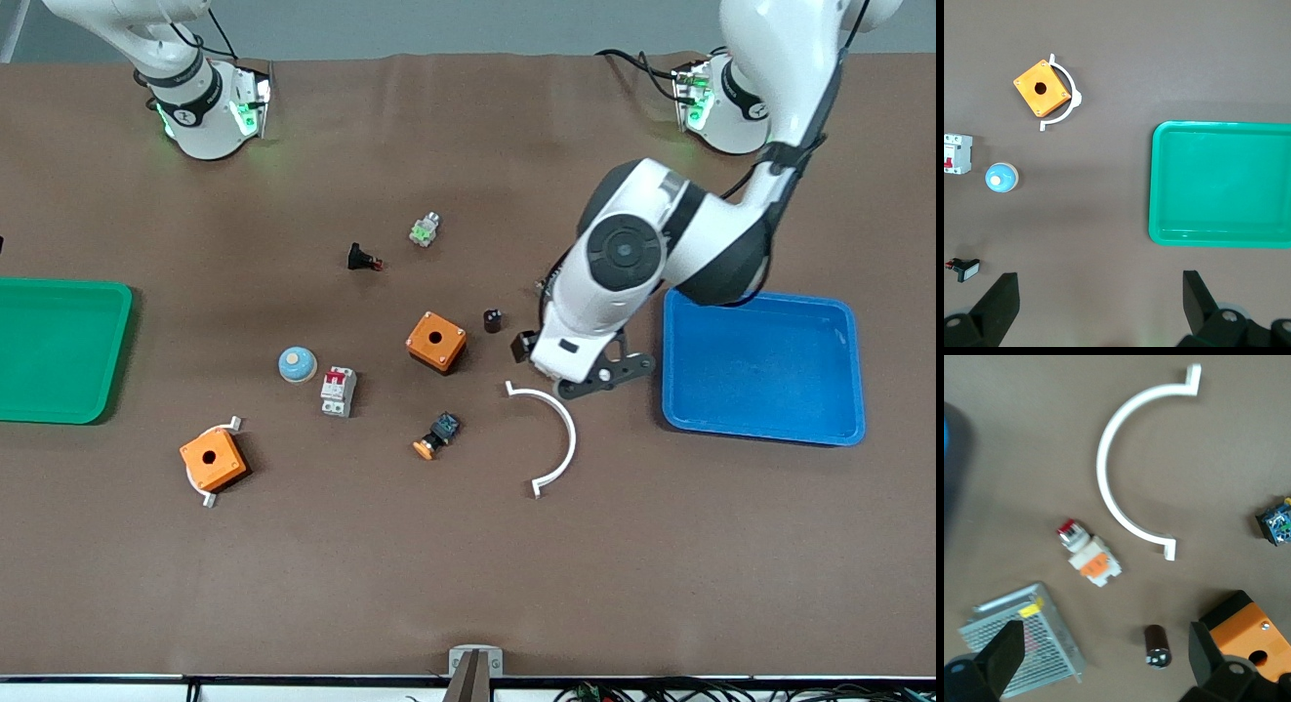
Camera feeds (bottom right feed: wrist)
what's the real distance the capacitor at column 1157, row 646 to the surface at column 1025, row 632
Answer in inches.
I'd say 6.0 in.
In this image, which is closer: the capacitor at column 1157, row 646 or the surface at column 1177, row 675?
Pretty sure it's the capacitor at column 1157, row 646.
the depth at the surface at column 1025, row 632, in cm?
Around 32.2 cm.
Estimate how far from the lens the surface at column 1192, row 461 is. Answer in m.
0.306 m from the camera.
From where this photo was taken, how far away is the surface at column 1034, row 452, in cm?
Somewhere near 30.7 cm.
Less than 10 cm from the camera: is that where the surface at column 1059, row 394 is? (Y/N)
N.
